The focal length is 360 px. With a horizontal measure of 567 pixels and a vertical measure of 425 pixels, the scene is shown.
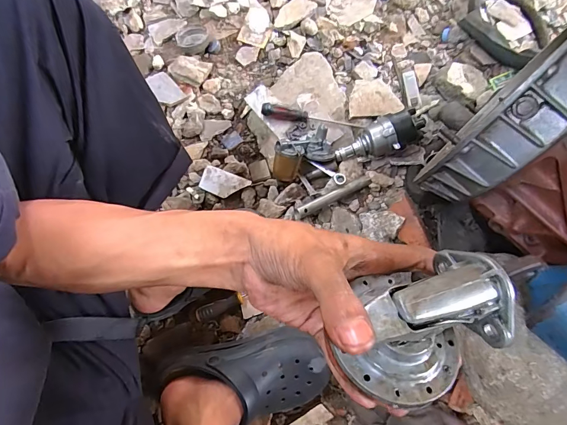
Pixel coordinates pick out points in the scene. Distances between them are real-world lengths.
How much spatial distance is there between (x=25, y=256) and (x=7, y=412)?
0.374ft

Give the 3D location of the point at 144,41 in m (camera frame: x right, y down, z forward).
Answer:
(-0.336, -0.414, 0.867)

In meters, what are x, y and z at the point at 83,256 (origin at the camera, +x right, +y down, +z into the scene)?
(-0.159, 0.035, 0.285)

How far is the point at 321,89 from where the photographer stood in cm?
79.1

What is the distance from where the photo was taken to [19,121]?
0.325 meters

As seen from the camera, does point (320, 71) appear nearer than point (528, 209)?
No

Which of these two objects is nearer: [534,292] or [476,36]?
[534,292]

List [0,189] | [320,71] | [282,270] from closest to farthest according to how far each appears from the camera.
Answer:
[282,270] → [0,189] → [320,71]

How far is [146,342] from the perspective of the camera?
2.079 feet

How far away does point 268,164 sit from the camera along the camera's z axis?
0.751 m

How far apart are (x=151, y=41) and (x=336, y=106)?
0.475 meters

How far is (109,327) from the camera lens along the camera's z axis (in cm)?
41.0

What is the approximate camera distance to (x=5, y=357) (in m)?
0.269

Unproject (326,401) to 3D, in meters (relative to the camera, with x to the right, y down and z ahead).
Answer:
(0.072, 0.318, 0.606)

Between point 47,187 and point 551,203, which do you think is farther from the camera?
point 551,203

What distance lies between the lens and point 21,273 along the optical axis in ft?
0.985

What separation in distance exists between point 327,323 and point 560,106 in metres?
0.359

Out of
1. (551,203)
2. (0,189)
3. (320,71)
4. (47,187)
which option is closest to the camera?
(0,189)

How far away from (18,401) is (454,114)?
813 millimetres

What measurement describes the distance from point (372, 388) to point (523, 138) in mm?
336

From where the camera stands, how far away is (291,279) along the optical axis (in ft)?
0.682

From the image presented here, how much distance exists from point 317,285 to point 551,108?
345 mm

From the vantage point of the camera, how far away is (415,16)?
0.883m
